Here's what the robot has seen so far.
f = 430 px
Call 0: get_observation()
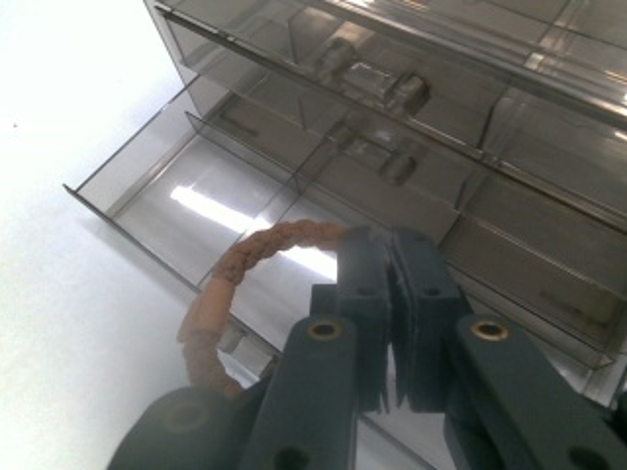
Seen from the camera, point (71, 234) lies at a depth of 22 centimetres.
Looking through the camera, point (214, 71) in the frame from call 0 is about 19 centimetres away.
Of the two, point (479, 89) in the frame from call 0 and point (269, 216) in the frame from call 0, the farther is point (269, 216) in the frame from call 0.
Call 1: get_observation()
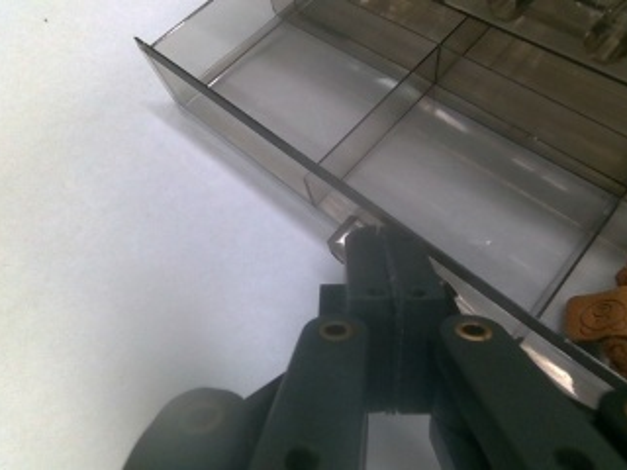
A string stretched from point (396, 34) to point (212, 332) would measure 13 centimetres.
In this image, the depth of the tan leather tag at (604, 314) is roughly 9 centimetres.
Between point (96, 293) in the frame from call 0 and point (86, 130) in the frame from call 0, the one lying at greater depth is point (86, 130) in the frame from call 0.
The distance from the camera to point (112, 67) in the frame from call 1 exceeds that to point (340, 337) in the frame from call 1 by 12 centimetres.
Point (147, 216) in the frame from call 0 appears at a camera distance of 22 centimetres.
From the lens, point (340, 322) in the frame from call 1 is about 7 centimetres away.
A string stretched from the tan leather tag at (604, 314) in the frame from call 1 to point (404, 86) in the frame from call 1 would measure 10 centimetres.
